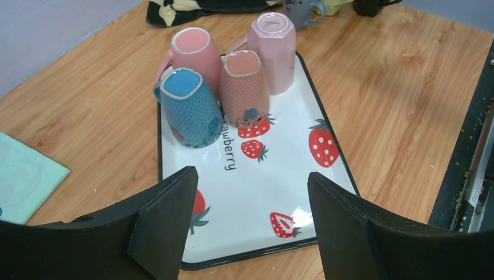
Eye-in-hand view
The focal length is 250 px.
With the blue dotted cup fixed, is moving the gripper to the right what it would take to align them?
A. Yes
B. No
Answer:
B. No
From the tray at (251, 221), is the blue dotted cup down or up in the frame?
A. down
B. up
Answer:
B. up
